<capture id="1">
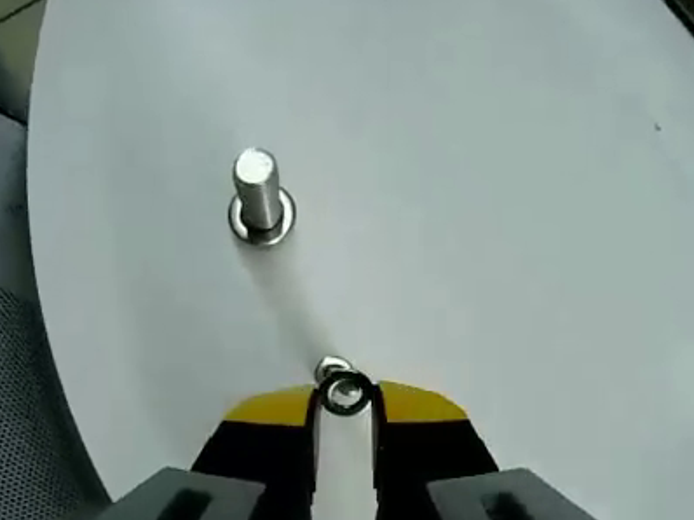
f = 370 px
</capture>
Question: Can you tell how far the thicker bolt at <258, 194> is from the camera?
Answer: 15.2cm

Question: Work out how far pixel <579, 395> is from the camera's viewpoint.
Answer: 20.8cm

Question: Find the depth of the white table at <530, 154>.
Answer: 25.0cm

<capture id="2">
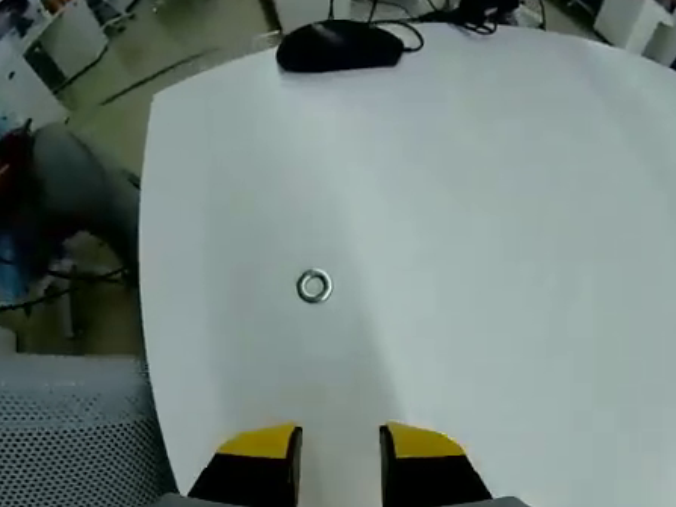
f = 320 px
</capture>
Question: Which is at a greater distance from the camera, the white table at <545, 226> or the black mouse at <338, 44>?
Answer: the black mouse

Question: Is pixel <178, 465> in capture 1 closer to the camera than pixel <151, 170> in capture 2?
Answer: yes

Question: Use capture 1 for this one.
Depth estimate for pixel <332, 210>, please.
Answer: 21.5cm

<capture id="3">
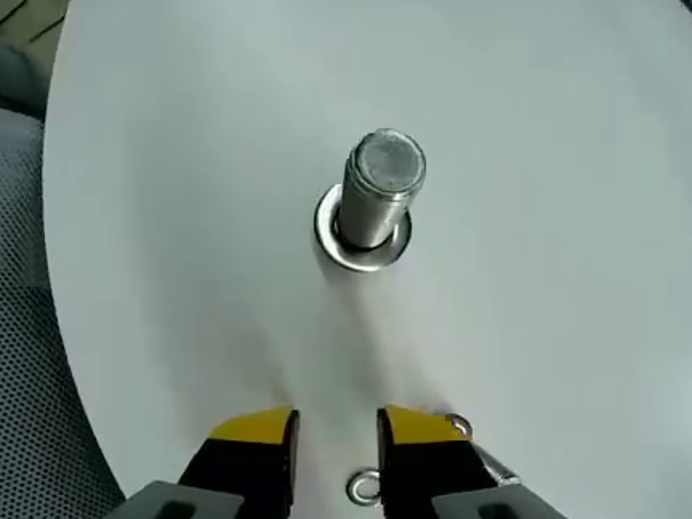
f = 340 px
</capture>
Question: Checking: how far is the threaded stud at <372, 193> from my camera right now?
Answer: 7.7cm

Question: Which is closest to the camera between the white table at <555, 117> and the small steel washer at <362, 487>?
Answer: the small steel washer

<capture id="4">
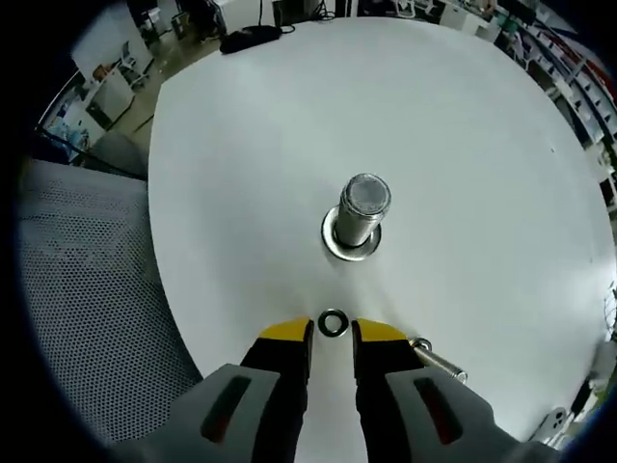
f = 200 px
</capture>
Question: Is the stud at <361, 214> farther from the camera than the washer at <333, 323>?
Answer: no

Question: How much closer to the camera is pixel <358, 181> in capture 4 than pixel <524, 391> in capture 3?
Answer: 5.8cm

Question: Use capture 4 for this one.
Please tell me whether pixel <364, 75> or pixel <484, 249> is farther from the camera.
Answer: pixel <364, 75>

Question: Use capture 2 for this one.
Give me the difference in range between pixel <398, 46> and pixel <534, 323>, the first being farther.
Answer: 8.4cm

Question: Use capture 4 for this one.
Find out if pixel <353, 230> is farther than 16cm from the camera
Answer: no

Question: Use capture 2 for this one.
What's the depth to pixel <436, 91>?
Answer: 24.0cm

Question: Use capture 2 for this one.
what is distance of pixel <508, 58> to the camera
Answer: 26.5cm

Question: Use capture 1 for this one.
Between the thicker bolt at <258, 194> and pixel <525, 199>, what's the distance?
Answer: 18.7cm

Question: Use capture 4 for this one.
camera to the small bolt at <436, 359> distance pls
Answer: 8.1cm

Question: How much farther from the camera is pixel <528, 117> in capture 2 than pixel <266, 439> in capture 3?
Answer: 14.6cm

